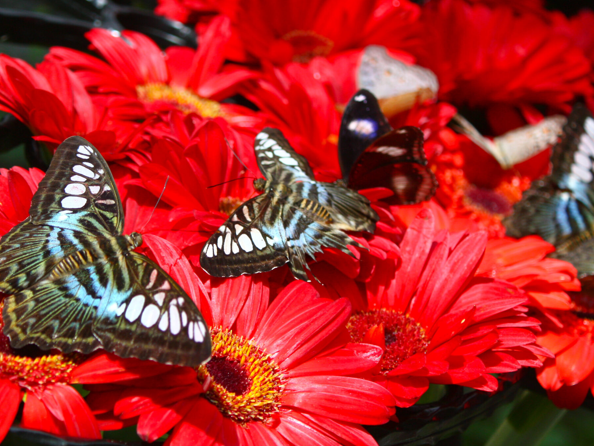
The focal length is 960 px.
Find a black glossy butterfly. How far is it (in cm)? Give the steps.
Position in the image: (89, 273)
Edges: (31, 201), (183, 364)
Size in pixels = sqrt((183 - 31)**2 + (364 - 201)**2) = 223 px
Actual size ~ 6.5 cm
Distance from the camera = focal length * actual size / size in pixels = 960 * 6.5 / 223 = 28.0 cm
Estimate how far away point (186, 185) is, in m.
0.329
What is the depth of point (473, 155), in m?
0.446
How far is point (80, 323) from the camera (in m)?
0.269
